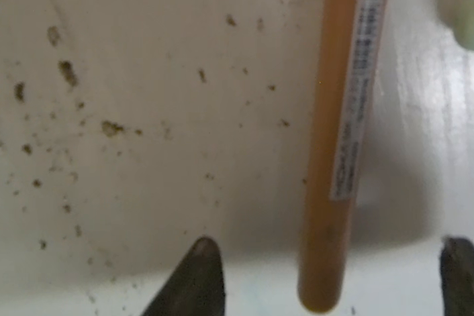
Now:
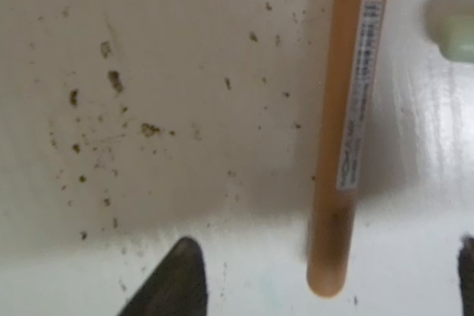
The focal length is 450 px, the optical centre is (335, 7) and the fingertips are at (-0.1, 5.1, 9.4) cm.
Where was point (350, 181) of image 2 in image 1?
[347, 190]
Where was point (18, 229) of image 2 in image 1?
out of view
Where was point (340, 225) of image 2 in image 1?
[334, 234]
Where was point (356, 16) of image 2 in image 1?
out of view
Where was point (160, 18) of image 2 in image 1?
out of view
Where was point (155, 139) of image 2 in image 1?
[119, 139]
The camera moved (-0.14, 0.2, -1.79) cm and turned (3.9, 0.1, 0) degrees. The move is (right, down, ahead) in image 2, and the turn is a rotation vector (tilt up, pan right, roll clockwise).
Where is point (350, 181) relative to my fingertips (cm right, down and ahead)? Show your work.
In image 1: (347, 190)
Lens distortion: small
With the camera's turn undone = (347, 190) rotated by (-3.9, -0.1, 0) degrees = (347, 227)
Parallax in y = 227 - 181 = 46 px
Pixels from centre = 227 - 7 = 220 px
Depth = (focal length * move down - pixels from centre * move ahead) / parallax = (450 * 0.2 - 220 * (-1.79)) / 46 = (90 - (-393.8)) / 46 = 483.8 / 46 = 10.5 cm
Right of the camera ~ 0.4 cm
Down from the camera ~ 3.8 cm
Offset = (right, down, depth) - fingertips = (0.4, 3.8, 10.5) - (-0.1, 5.1, 9.4) = (0.5, -1.3, 1.1) cm
Would closing now pinch that exact spot? no
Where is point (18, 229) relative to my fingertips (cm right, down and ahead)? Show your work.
In image 1: out of view, so can't triangulate
Estimated depth ~ 11.2 cm
Right of the camera ~ -7.9 cm
Down from the camera ~ 5.2 cm
Offset = (right, down, depth) - fingertips = (-7.9, 5.2, 11.2) - (-0.1, 5.1, 9.4) = (-7.8, 0.1, 1.8) cm
Would closing now pinch that exact spot? no
